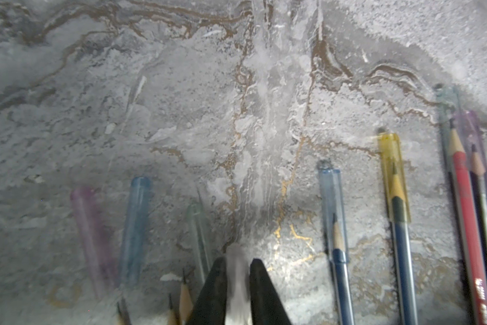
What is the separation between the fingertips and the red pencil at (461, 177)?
About 14.0cm.
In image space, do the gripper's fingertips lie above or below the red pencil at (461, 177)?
Below.
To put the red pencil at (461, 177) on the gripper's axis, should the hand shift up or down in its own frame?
Up.
